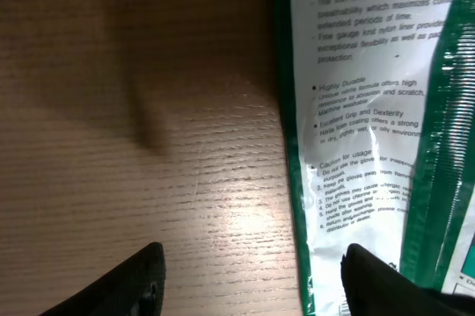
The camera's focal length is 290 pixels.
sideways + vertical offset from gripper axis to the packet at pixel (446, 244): right 10.0 cm, then down 3.1 cm
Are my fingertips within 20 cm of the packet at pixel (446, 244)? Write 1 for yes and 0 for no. 1
